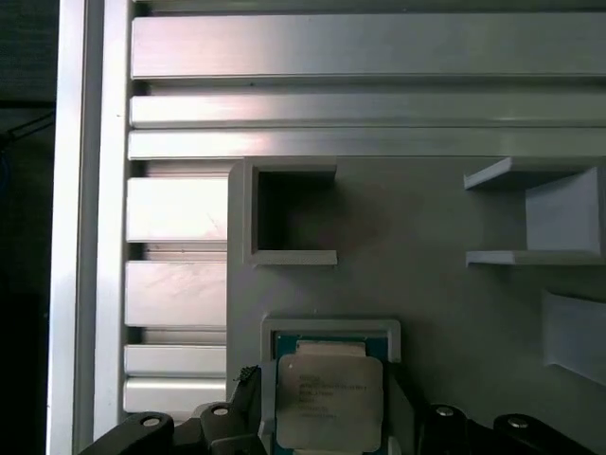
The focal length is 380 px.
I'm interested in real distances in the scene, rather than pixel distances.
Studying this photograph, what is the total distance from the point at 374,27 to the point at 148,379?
0.658 ft

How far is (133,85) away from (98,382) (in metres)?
0.145

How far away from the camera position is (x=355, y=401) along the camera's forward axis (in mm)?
151

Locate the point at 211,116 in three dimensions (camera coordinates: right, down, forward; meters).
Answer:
(-0.043, -0.056, 0.182)

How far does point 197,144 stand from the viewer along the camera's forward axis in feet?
0.595

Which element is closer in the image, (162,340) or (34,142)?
(162,340)

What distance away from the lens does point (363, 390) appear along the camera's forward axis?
0.151m

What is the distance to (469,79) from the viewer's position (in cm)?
17.8

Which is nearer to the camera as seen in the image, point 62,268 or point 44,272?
point 62,268

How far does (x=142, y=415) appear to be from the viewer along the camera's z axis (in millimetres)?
106

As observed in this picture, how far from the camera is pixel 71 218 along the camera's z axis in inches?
7.10

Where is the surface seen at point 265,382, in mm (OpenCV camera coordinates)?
(-15, 62, 155)

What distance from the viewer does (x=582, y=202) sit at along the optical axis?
0.134 meters

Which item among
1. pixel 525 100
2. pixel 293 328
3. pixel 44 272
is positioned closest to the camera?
pixel 293 328

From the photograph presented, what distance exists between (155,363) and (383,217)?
126 mm

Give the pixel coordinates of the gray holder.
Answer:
(446,285)

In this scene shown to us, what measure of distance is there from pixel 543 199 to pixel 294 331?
0.386ft

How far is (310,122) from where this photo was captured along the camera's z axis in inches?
7.09
